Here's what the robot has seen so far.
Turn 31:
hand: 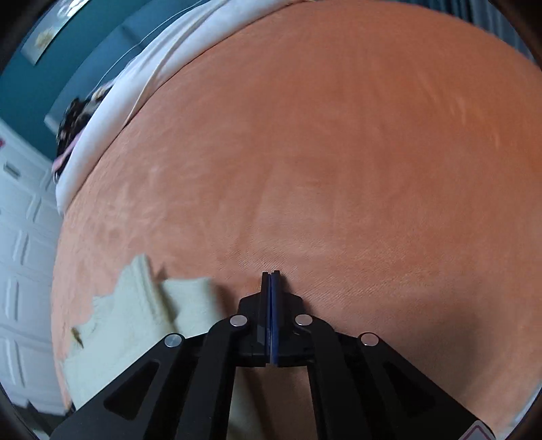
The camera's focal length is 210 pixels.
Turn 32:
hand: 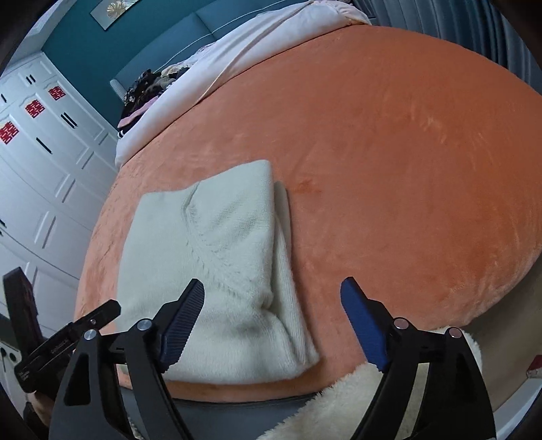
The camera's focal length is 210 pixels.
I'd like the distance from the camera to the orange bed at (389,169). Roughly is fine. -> I'd say 209 millimeters.
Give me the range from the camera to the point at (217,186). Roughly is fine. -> It's roughly 239 millimeters from the lens.
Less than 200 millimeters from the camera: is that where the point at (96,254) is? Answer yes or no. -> no
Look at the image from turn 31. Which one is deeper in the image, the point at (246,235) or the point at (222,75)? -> The point at (222,75) is farther.
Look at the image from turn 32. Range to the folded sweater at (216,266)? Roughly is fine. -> Around 177 millimeters.
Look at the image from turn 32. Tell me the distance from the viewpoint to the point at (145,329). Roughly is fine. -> Roughly 66 millimeters from the viewpoint.
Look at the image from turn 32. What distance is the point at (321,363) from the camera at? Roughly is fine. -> I'd estimate 147 millimeters.
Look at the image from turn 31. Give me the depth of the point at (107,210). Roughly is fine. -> Around 309 millimeters.
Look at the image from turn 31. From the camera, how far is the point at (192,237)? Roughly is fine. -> It's about 171 millimeters away.
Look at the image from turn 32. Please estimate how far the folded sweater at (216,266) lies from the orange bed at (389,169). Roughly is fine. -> 212 millimeters or so.
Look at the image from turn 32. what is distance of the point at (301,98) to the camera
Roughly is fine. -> I'd say 386 millimeters.
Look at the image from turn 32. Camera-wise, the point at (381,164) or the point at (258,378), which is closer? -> Looks like the point at (258,378).
